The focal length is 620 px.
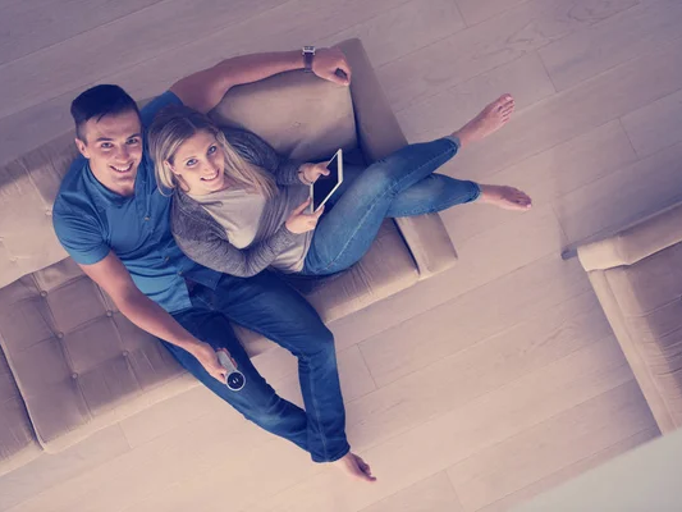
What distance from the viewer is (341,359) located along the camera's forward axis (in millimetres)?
2498

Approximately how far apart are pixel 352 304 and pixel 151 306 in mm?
663

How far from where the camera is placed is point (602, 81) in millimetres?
2603

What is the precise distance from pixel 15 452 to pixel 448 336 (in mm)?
1616

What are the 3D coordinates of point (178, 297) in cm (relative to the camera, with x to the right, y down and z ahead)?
(-54, 14, 204)

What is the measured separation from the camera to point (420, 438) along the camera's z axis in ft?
8.19

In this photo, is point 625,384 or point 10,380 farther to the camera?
point 625,384

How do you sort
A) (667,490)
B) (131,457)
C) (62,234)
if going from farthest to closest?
(131,457), (62,234), (667,490)

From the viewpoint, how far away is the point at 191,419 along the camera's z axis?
2454mm

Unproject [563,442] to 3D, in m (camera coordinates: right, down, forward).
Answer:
(0.90, 0.75, 2.52)

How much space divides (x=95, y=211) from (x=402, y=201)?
0.95 metres

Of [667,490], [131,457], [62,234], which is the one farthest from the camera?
[131,457]

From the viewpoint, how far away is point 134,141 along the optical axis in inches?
68.2

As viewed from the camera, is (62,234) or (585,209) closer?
(62,234)

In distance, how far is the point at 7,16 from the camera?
8.36 feet

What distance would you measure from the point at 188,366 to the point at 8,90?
1.43m

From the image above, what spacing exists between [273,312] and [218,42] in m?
1.23

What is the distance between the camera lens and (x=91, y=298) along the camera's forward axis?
2.13 metres

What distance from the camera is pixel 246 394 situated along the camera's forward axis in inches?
81.0

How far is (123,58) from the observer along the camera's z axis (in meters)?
2.55

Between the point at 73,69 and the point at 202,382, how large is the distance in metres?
1.43

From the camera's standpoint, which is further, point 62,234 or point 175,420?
point 175,420

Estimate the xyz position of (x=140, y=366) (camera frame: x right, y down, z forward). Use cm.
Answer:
(-67, 37, 208)
